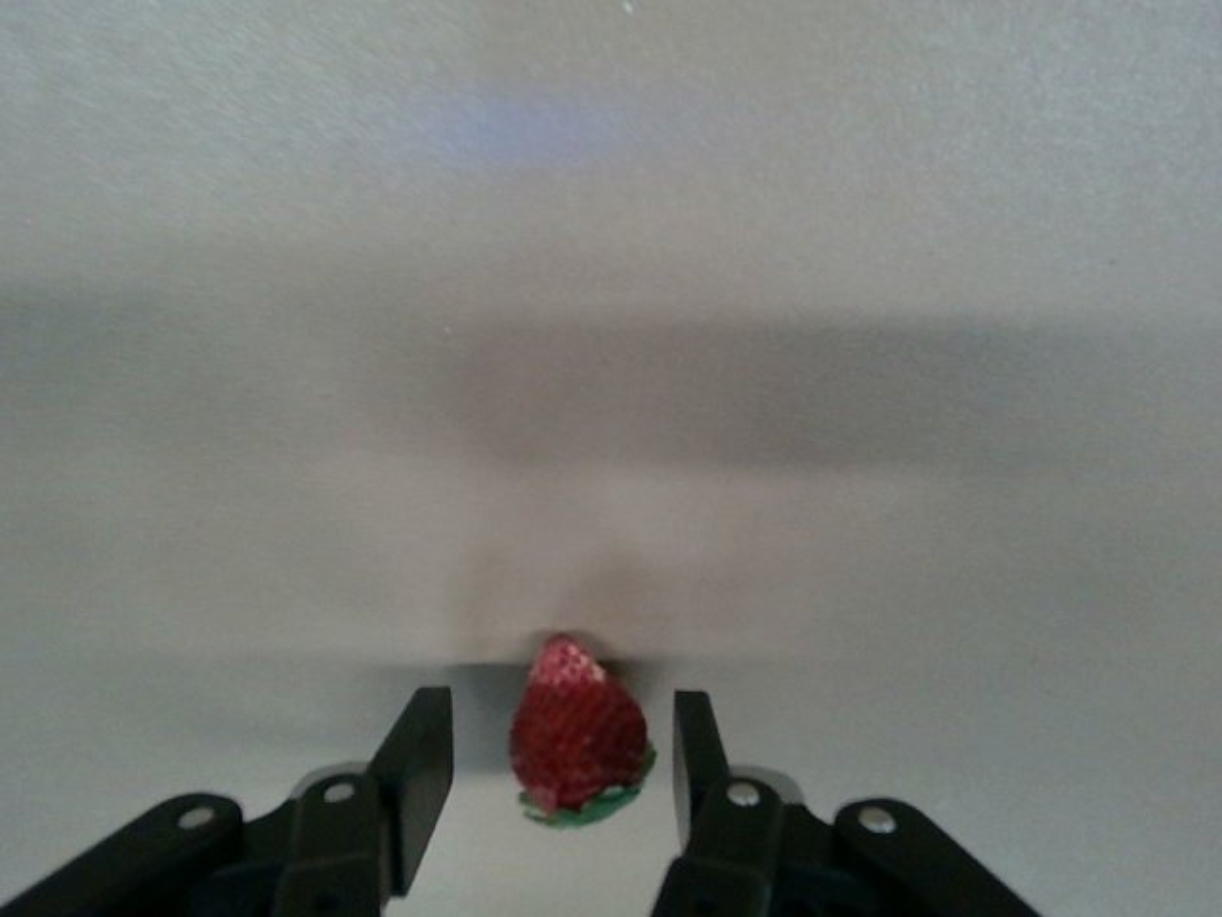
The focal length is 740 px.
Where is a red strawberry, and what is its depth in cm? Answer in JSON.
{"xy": [579, 744], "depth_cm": 14.4}
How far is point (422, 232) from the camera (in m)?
0.14
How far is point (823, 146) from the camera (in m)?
0.14
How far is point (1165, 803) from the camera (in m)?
0.18
